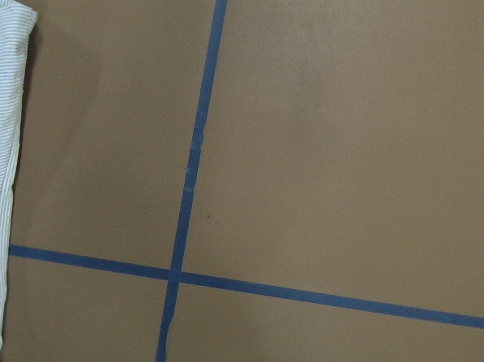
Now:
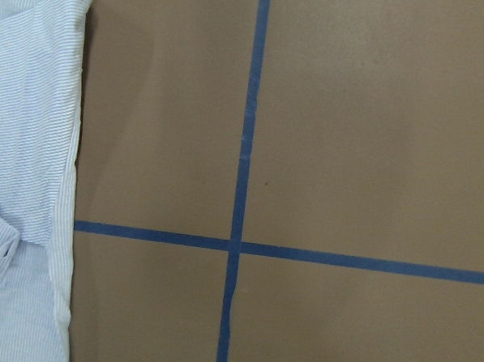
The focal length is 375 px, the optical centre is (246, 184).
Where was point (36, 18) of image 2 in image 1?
out of view
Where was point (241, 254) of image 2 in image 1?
[180, 284]
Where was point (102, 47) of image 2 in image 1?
[46, 67]
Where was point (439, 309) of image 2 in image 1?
[362, 339]
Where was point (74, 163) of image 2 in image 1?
[11, 187]
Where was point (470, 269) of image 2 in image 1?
[391, 303]
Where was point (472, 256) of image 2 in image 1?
[393, 291]
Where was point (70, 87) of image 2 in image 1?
[9, 111]
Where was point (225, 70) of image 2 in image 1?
[173, 102]
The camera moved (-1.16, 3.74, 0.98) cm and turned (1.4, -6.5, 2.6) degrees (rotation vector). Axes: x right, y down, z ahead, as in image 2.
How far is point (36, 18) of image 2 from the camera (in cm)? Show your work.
Match in image 1: out of view, so can't triangulate
Depth by eye ≈ 32.7 cm
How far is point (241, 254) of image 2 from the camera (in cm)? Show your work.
Match in image 1: (180, 284)
Lens distortion: small
Without the rotation = (180, 284) rotated by (-1.4, 6.5, -2.6) degrees = (228, 294)
Shift in y = 294 - 254 = 40 px
Pixels from centre = 294 - 184 = 110 px
Depth = (focal length · move down - pixels from centre · move ahead) / shift = (375 · 3.74 - 110 · 0.98) / 40 = (1402.5 - 107.8) / 40 = 1294.7 / 40 = 32.4 cm
